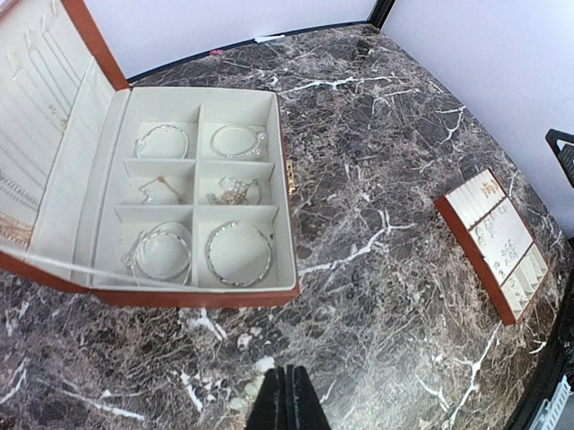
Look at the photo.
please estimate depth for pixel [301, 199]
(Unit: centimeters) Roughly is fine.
It's 35 centimeters away.

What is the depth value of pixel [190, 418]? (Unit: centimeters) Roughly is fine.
Pixel [190, 418] sits about 23 centimeters away.

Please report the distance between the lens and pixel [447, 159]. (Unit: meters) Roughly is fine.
Roughly 0.45 meters.

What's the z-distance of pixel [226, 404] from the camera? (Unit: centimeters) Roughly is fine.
24 centimeters or so.

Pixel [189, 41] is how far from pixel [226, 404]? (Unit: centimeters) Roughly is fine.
I'd say 50 centimeters.

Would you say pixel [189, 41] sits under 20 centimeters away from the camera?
Nope.

